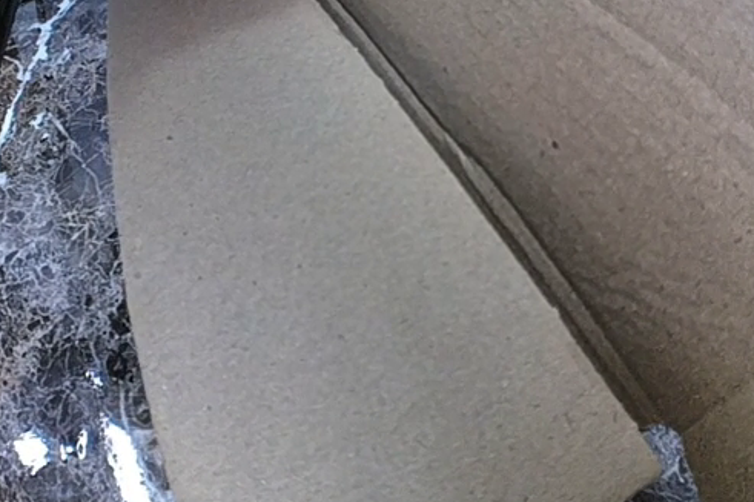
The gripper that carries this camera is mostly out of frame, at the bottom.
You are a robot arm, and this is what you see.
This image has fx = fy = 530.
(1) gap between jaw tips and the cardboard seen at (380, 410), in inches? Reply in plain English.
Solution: Right now, the cardboard seen at (380, 410) is 1.7in from the gripper tips.
